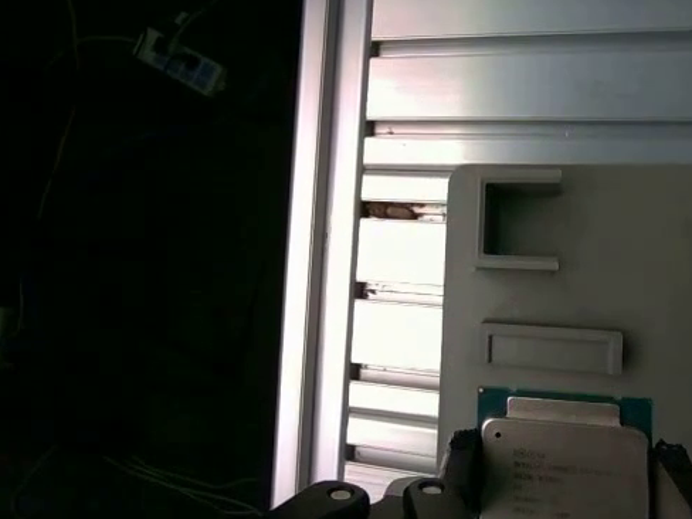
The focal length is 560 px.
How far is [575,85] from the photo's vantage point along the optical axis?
24.3cm

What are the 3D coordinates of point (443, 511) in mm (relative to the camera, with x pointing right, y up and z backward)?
(19, -48, -107)

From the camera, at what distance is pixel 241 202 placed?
1134mm

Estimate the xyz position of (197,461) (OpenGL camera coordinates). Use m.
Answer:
(-0.299, -0.408, -1.152)

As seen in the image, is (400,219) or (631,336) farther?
(400,219)

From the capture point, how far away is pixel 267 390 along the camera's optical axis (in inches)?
43.70

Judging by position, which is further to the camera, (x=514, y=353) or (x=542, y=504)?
(x=514, y=353)

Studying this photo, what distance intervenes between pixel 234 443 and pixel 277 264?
366mm

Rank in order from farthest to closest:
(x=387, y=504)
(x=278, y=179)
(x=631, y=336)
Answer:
(x=278, y=179) → (x=631, y=336) → (x=387, y=504)

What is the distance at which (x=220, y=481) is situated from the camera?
1.137 metres

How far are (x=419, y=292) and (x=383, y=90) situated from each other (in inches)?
3.88

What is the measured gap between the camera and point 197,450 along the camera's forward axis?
1152 mm

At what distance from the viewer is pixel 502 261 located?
21.0cm

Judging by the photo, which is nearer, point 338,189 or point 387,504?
point 387,504

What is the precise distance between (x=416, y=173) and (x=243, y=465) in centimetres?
99.8

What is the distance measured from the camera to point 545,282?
0.780 ft

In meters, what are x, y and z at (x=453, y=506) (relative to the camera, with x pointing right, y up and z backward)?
(0.021, -0.048, -0.109)

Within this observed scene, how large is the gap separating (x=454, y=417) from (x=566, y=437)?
10.6cm

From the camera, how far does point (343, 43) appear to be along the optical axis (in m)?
0.274

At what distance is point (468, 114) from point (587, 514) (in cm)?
17.7

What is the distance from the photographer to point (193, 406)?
1.156m

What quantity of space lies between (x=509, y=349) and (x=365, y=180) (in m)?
0.103

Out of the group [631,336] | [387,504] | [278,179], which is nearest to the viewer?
[387,504]
